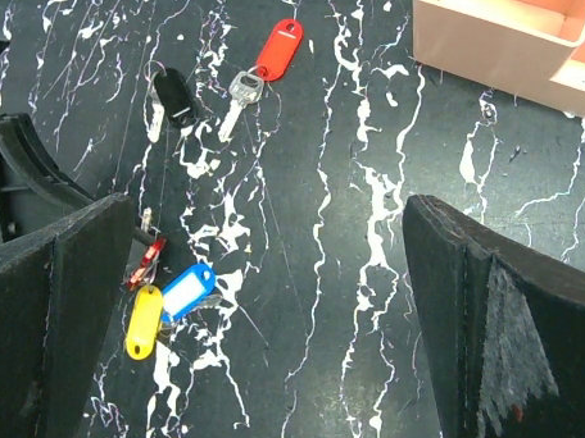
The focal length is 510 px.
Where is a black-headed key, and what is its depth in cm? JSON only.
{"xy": [175, 97], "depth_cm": 36.7}
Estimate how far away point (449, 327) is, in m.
0.109
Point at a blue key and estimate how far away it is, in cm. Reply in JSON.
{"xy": [189, 290], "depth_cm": 33.6}
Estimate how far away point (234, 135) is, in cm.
35.6
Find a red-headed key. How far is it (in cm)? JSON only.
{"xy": [277, 50], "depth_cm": 35.8}
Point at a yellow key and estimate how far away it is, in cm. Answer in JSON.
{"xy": [144, 322], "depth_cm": 33.5}
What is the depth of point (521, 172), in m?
0.309
